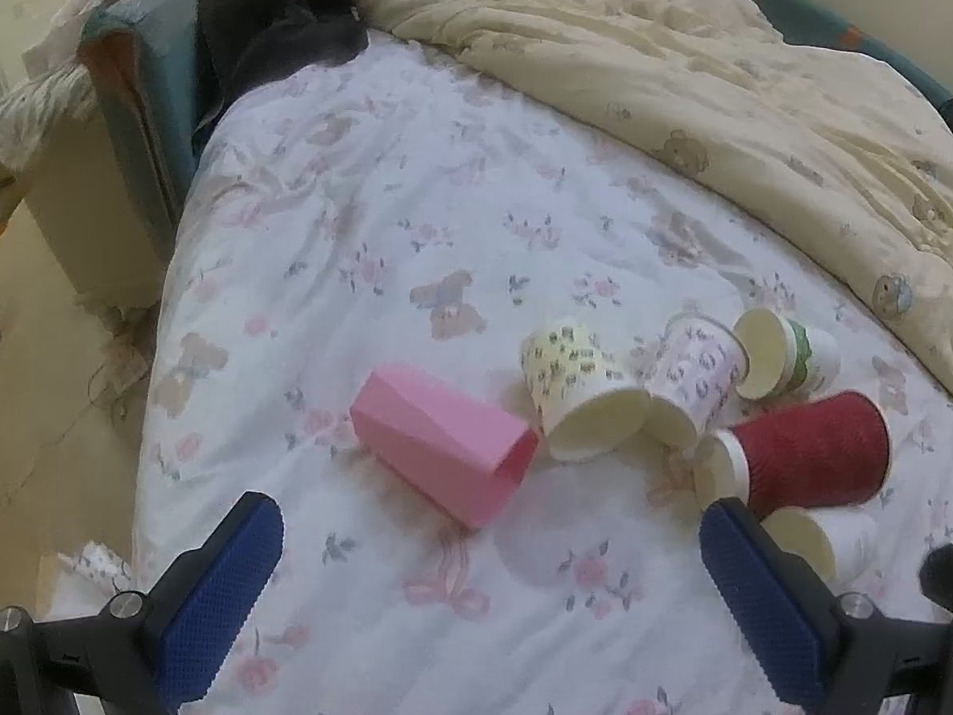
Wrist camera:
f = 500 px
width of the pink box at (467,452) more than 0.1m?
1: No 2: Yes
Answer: 1
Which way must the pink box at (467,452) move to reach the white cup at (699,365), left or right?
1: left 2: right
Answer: 2
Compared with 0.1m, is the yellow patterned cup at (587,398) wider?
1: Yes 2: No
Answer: 2
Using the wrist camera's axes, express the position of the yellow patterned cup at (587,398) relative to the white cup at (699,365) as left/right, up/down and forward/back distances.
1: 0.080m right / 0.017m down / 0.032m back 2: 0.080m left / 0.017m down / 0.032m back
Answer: 2
